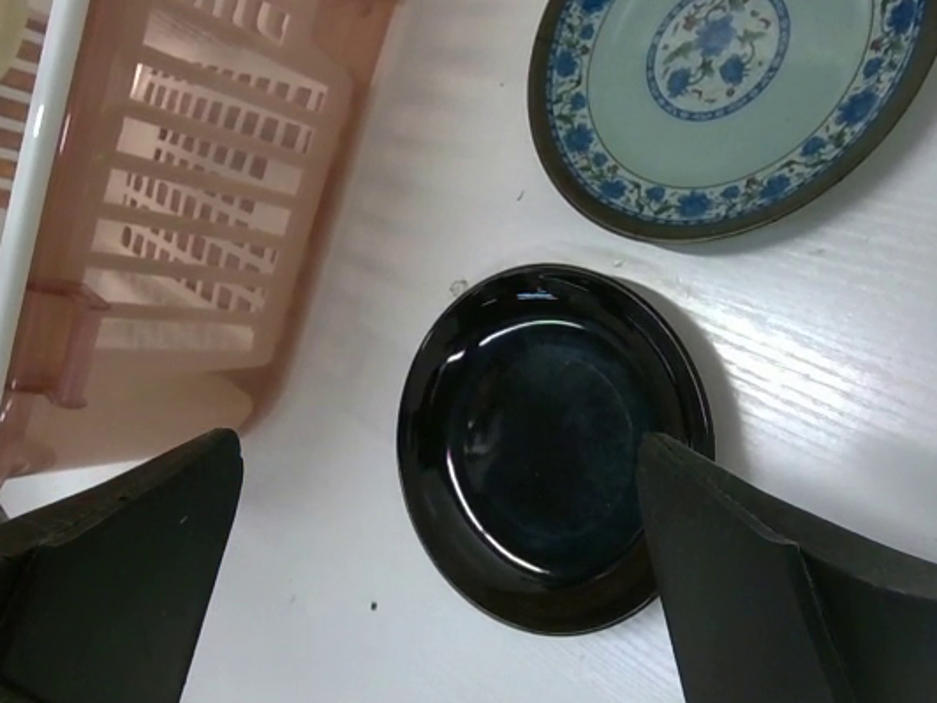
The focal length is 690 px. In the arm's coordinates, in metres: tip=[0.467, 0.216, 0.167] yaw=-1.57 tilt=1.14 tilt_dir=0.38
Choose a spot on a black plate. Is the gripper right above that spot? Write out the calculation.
Black plate: at (539, 384)
Where the gripper would land: (691, 449)
Gap right in the picture ≈ -0.061 m
Gap up in the picture ≈ 0.028 m
Picture right, in the arm's axes = (cos(yaw), sin(yaw)) = (cos(-1.57), sin(-1.57)) = (0.001, -1.000)
Picture up, in the arm's axes = (-sin(yaw), cos(yaw)) = (1.000, 0.001)
Move = gap right · picture right + gap up · picture up = -0.061 · (0.001, -1.000) + 0.028 · (1.000, 0.001) = (0.028, 0.061) m
Goal = tip + move = (0.467, 0.216) + (0.028, 0.061) = (0.495, 0.277) m
Distance to move = √(0.028² + 0.061²) = 0.067 m
Lined up (within 0.02 m)? 0.067 ≥ 0.02, so no
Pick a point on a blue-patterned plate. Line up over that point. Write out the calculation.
Blue-patterned plate: at (715, 80)
Where the gripper would land: (691, 449)
Gap right in the picture ≈ 0.019 m
Gap up in the picture ≈ 0.139 m
Picture right, in the arm's axes = (cos(yaw), sin(yaw)) = (cos(-1.57), sin(-1.57)) = (0.001, -1.000)
Picture up, in the arm's axes = (-sin(yaw), cos(yaw)) = (1.000, 0.001)
Move = gap right · picture right + gap up · picture up = 0.019 · (0.001, -1.000) + 0.139 · (1.000, 0.001) = (0.139, -0.019) m
Goal = tip + move = (0.467, 0.216) + (0.139, -0.019) = (0.606, 0.197) m
Distance to move = √(0.139² + (-0.019)²) = 0.140 m
Already lined up (within 0.02 m)? 0.140 ≥ 0.02, so no
